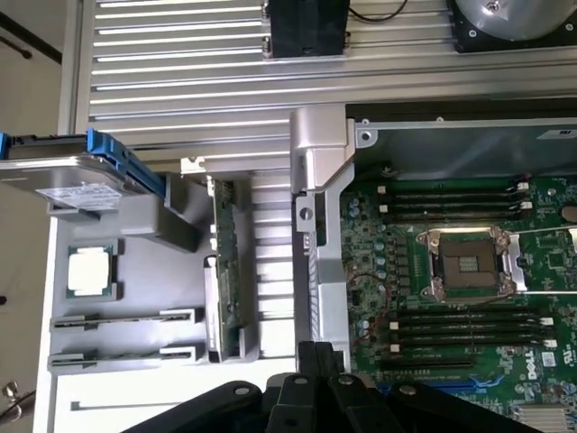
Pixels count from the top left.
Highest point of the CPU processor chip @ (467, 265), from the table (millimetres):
23
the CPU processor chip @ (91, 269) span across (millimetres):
49
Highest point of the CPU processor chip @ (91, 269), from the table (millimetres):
21
